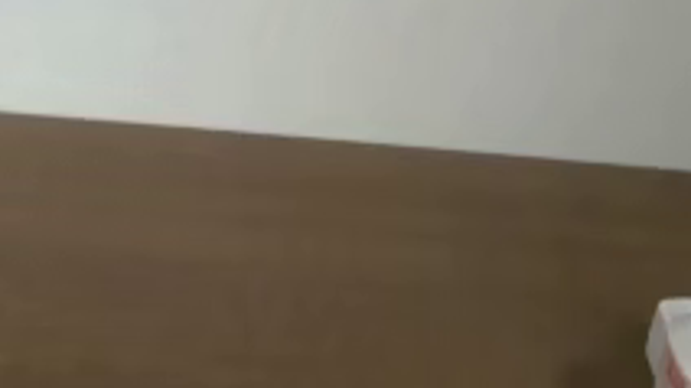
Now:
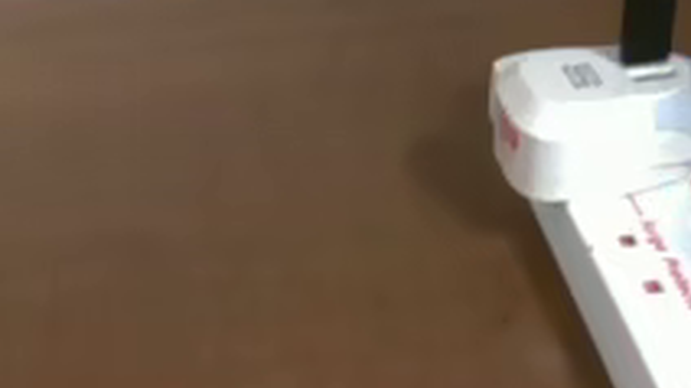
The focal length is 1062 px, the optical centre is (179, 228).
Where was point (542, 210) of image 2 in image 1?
out of view
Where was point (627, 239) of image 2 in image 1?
out of view
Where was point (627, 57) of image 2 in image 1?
out of view
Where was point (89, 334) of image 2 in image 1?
out of view
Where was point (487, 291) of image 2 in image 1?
out of view
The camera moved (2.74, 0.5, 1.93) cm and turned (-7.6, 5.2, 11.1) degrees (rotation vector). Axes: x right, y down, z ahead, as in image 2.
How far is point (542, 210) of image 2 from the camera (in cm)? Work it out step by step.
In image 1: out of view, so can't triangulate
Depth ≈ 36.3 cm
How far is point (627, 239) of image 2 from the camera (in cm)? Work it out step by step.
In image 1: out of view, so can't triangulate
Depth ≈ 32.8 cm
